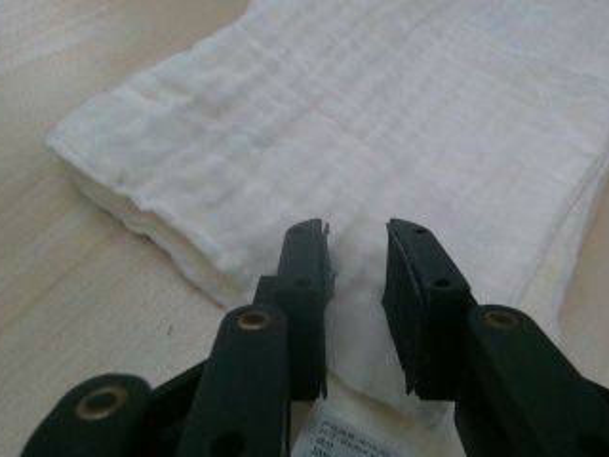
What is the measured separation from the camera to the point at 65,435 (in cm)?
5.0

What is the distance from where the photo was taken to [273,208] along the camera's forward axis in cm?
12.0

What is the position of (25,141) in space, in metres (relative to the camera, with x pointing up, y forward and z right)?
(0.027, 0.128, -0.085)

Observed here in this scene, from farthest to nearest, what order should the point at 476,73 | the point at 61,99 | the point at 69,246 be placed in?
the point at 476,73 → the point at 61,99 → the point at 69,246

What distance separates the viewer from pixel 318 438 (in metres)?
0.092

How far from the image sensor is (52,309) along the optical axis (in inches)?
4.24

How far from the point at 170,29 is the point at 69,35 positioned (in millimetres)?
35

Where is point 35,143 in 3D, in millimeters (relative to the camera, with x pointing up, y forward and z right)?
(26, 128, -83)

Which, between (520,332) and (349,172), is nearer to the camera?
(520,332)

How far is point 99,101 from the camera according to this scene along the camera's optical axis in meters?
0.132

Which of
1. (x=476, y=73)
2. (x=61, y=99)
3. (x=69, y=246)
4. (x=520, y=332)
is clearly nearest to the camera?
(x=520, y=332)

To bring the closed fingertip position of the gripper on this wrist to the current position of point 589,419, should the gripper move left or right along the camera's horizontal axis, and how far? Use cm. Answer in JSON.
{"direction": "right", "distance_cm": 2.1}

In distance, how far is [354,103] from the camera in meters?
0.148

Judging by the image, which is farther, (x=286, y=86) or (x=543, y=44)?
(x=543, y=44)

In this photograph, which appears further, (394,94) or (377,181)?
(394,94)

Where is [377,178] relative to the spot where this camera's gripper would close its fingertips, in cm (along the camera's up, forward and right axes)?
(2.4, 2.1, 1.1)

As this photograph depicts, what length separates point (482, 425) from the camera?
64 mm

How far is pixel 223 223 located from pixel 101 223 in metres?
0.036

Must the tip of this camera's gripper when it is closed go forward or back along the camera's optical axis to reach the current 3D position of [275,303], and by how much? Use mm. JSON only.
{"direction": "back", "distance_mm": 38}

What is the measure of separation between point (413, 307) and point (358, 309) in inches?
0.84

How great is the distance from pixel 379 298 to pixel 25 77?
136 mm

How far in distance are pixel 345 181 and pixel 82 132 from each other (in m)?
0.081

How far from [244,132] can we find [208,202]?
0.094 ft

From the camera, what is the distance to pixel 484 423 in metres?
0.063

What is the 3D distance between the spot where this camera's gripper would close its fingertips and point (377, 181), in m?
0.032

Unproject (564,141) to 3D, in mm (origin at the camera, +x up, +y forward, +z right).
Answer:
(33, 154, 99)

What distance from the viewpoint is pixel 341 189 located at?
0.129 meters
